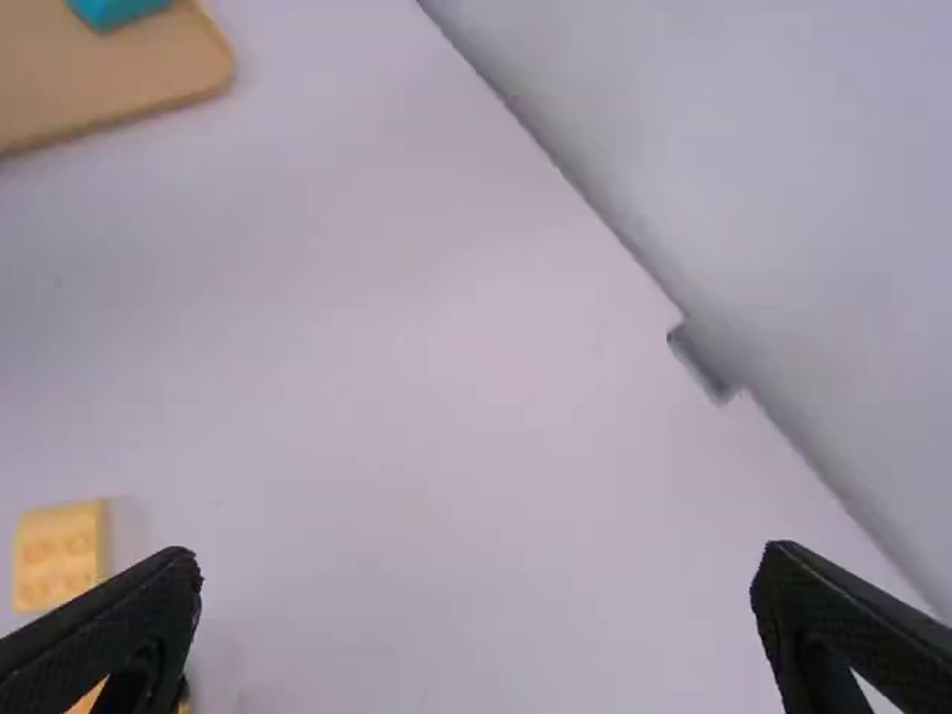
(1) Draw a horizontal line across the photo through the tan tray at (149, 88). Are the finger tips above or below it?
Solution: below
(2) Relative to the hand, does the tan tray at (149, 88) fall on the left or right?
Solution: left
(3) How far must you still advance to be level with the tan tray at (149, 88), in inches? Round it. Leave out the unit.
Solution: 14
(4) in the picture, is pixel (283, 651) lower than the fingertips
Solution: yes
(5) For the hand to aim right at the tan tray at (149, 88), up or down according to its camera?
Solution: up
